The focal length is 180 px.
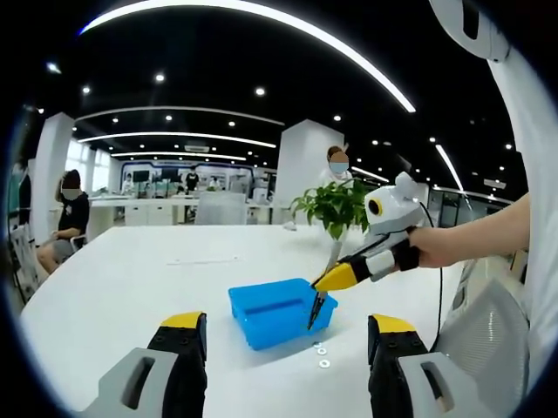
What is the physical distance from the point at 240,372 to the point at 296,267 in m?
0.42

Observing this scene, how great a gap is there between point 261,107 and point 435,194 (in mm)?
5413

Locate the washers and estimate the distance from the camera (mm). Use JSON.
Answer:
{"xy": [323, 352], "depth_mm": 240}

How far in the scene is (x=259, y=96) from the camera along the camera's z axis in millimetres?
2556

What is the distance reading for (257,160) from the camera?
4.88 metres

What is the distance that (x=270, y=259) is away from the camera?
0.64m

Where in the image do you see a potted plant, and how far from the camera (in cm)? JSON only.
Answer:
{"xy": [336, 207], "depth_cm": 71.2}

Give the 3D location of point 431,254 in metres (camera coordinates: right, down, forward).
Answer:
(0.197, 0.038, 0.199)

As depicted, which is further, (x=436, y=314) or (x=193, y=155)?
(x=193, y=155)

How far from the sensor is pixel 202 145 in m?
4.38

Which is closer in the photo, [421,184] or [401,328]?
[401,328]

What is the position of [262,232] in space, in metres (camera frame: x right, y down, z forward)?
(-0.152, 0.027, 1.051)

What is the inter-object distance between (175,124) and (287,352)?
4.86m

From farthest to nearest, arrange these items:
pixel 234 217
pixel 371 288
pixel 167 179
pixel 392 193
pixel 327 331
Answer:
pixel 167 179
pixel 234 217
pixel 371 288
pixel 327 331
pixel 392 193

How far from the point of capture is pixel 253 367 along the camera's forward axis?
0.20m

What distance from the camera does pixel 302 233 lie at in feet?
3.66

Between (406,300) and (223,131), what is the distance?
5.01m

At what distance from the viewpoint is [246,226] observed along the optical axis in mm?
1155

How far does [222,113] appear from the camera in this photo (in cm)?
317.8
